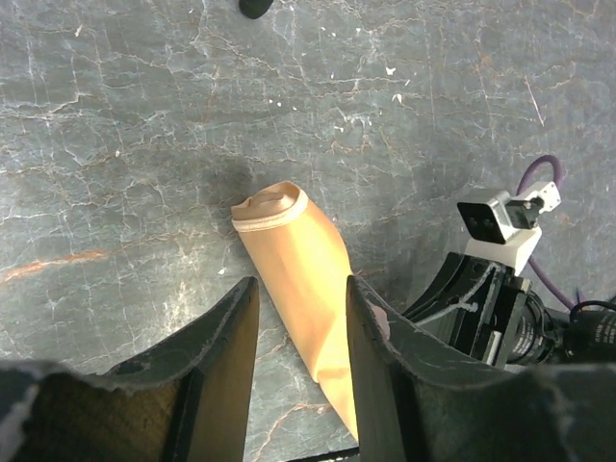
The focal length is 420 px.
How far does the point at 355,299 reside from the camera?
0.387 feet

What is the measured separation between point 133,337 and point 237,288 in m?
0.183

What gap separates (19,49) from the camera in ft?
0.745

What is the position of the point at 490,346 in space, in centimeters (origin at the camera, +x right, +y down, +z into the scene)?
(13.7, 8.6, 31.1)

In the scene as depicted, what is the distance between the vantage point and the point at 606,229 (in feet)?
2.062

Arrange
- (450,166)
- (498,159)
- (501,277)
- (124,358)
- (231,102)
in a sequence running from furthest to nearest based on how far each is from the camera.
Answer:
(498,159), (450,166), (501,277), (231,102), (124,358)

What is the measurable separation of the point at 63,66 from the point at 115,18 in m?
0.043

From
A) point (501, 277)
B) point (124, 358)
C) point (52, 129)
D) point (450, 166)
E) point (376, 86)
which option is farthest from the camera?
point (450, 166)

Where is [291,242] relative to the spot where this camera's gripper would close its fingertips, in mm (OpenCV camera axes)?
(-7, -12, 101)

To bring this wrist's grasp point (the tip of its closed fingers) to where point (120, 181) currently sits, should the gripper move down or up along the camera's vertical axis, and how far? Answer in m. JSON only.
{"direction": "up", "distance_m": 0.050}

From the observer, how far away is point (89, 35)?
0.244 m

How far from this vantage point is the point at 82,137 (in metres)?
0.248

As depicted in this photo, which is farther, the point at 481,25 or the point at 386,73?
the point at 481,25

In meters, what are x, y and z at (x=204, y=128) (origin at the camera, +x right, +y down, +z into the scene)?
(-0.071, -0.071, 0.286)

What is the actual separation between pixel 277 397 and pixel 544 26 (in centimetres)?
50.5

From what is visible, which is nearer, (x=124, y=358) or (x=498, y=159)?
(x=124, y=358)

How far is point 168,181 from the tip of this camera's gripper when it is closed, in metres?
0.166

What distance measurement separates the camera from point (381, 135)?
1.216ft

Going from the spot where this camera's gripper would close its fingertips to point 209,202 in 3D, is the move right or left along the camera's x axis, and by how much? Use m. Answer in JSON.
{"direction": "left", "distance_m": 0.067}

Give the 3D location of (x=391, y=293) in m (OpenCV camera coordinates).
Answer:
(0.080, 0.060, 0.399)

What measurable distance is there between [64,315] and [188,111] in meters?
0.152

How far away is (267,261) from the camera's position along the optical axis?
264 millimetres

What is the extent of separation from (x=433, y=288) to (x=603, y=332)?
12.6 cm

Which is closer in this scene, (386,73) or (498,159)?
(386,73)

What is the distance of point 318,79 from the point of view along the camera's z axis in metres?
0.330

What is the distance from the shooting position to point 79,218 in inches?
9.91

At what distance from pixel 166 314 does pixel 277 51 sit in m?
0.207
